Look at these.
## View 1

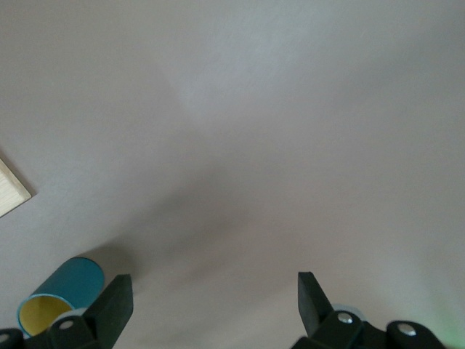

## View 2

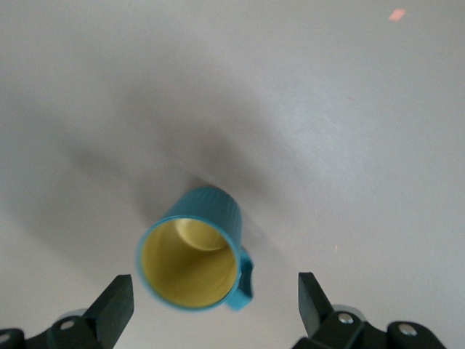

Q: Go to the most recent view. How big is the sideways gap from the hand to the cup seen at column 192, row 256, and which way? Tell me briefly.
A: About 3.0 cm to the left.
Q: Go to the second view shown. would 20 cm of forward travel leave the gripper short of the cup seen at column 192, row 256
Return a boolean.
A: False
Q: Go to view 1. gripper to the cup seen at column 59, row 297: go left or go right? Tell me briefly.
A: Left, I think.
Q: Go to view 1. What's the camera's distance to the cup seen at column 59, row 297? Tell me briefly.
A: Approximately 36.2 cm.
